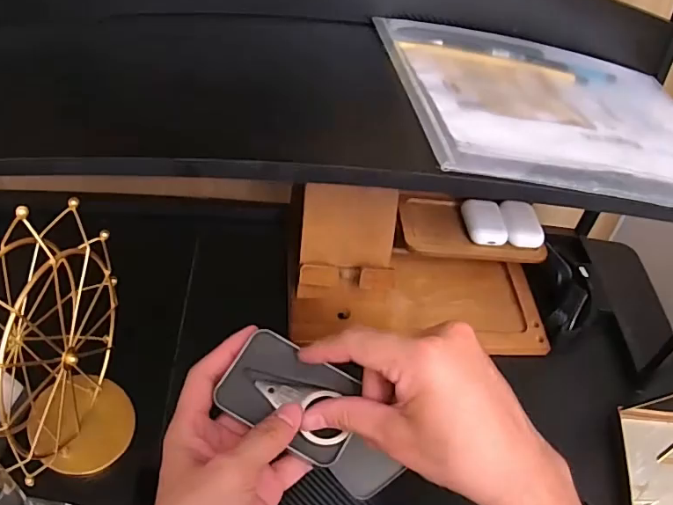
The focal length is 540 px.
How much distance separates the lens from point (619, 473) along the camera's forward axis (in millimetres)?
446

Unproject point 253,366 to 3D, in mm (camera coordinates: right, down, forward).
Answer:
(-52, 72, 330)

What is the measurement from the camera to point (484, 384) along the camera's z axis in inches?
10.33

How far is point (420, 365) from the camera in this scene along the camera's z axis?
260 mm

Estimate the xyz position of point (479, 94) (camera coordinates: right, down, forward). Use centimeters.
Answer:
(10.7, -11.5, 37.5)

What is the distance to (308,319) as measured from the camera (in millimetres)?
516

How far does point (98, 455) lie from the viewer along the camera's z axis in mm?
389

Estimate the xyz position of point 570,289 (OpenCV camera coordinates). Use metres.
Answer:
(0.271, 0.038, 0.578)

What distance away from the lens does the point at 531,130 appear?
0.339 m

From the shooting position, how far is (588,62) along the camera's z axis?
0.477 meters

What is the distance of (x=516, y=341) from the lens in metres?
0.541

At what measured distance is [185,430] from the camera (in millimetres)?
294
